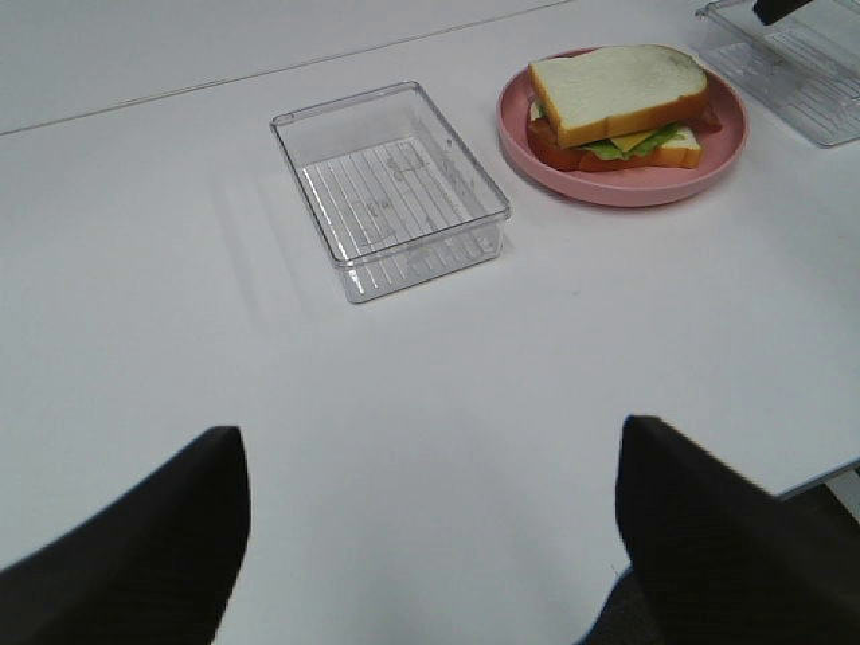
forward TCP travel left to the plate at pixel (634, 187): 406 millimeters
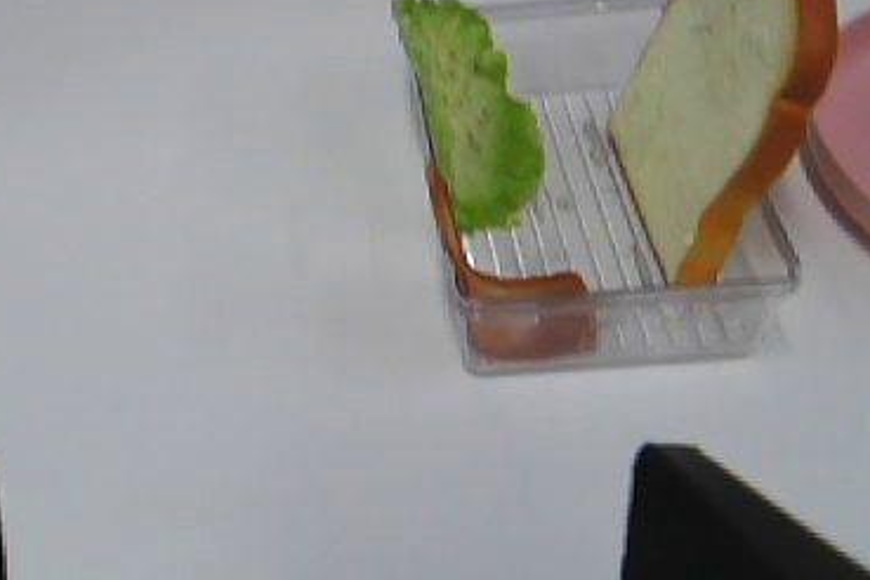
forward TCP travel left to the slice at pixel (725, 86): 357 millimeters
